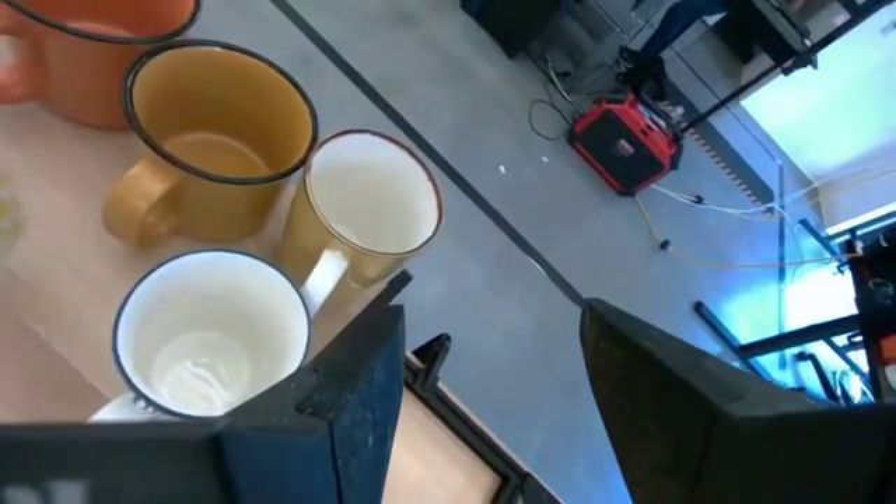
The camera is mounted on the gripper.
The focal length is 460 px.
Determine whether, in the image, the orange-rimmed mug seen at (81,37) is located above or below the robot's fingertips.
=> Above
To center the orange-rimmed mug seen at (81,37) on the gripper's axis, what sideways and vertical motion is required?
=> 223 millimetres left, 81 millimetres up
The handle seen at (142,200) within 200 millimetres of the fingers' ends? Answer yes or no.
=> No
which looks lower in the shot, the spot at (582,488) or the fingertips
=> The spot at (582,488)
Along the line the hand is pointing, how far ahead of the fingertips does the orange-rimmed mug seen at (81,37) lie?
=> Approx. 190 millimetres
